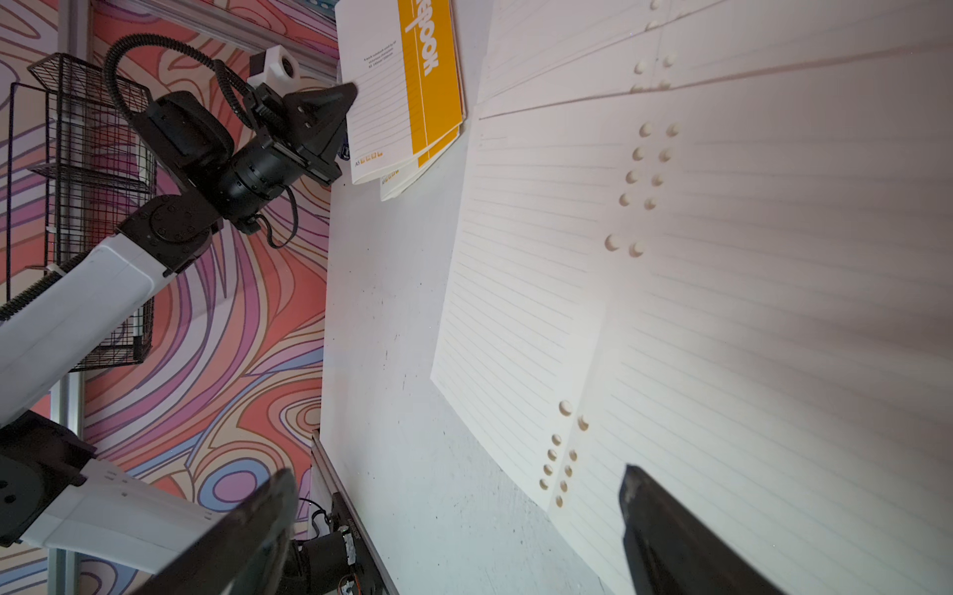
> left/right distance from the fingertips to the notebook near <395, 35>
Measure in cm.
7.1 cm to the left
> What is the remaining forward travel for the fingers to reach the notebook near <395, 35> (cm)?
35.4 cm
> Give the lateral move that would center the gripper on the page near <769, 387>. Measure in cm.
10.9 cm to the right
> In the end effector frame, what up/down move lines me up with the notebook near <395, 35> (cm)?
15.9 cm up
> What forward advance puts the fingertips level with the page near <769, 387> (cm)?
3.1 cm
